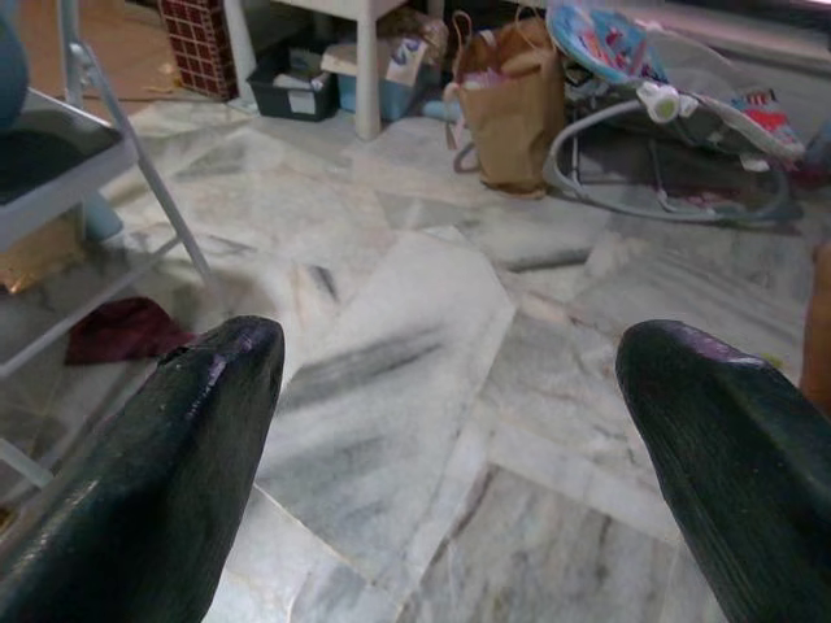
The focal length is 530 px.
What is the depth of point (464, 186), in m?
1.318
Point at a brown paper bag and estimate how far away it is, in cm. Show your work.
Pixel: (514, 117)
Edges: (491, 33), (543, 193)
Size in the image = √((543 - 491)² + (193 - 33)²) = 168 px
True size ≈ 39.3 cm
Depth = focal length × true size / size in the image = 530 × 39.3 / 168 = 124.0 cm
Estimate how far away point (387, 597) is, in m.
0.713
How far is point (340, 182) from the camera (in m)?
1.314
